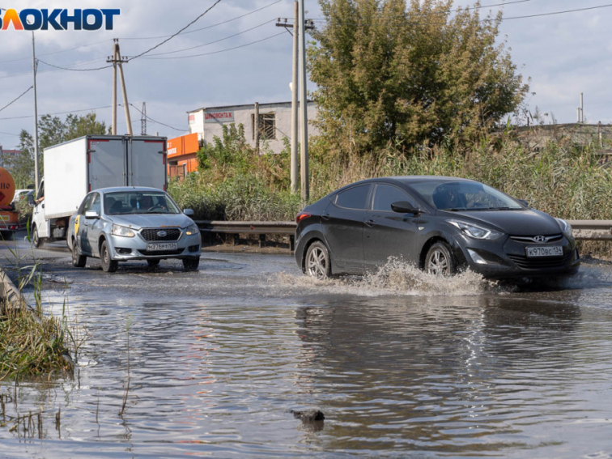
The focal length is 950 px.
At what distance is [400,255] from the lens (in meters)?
12.7

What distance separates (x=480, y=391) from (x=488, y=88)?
33.0 metres

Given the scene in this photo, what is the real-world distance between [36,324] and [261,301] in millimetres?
4759

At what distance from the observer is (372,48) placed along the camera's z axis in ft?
122

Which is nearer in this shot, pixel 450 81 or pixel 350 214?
pixel 350 214

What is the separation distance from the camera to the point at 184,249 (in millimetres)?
17762

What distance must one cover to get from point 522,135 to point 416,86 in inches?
616

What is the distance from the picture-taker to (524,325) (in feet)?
29.9

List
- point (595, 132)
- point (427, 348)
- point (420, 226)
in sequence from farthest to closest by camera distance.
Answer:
1. point (595, 132)
2. point (420, 226)
3. point (427, 348)

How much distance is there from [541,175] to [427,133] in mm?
19290

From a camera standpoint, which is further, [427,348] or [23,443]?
[427,348]

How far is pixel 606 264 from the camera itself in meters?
16.4

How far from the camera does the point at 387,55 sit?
1491 inches

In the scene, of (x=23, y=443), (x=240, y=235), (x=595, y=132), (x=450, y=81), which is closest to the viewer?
(x=23, y=443)

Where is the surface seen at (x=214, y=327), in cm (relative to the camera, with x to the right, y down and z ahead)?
(-89, 96, 932)

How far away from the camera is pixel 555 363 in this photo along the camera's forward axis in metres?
7.00

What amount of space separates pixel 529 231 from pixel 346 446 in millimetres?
7705

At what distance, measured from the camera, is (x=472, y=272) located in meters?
11.8

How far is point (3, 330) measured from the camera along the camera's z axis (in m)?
7.43

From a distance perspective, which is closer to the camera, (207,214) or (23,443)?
(23,443)

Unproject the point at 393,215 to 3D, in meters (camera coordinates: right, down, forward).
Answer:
(1.18, -0.19, 12.96)

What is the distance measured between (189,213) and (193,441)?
45.9ft

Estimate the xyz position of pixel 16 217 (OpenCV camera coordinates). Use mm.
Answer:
(-11279, -473, 37262)
